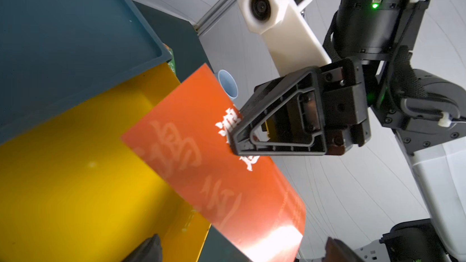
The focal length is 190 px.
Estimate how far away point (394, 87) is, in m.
0.169
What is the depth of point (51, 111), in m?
0.113
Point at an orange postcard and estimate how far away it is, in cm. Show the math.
Location: (239, 191)
Edge pixels: (162, 100), (297, 252)
Size in the image = sqrt((297 - 162)^2 + (252 - 100)^2) = 203 px
Real size: about 13.5 cm
Distance from the camera = focal length * real size / size in the image = 190 * 13.5 / 203 = 12.6 cm
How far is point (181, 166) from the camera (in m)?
0.102
